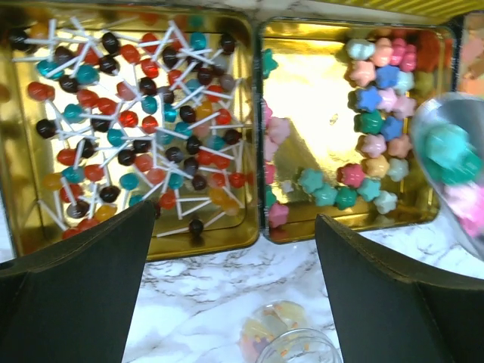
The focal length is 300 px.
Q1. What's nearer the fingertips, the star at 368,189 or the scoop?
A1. the scoop

